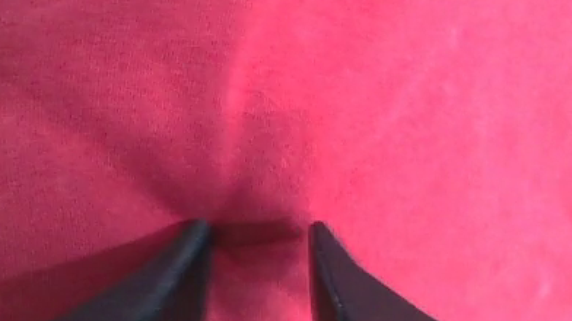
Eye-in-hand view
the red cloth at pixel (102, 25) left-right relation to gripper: Left
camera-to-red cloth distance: 13 centimeters
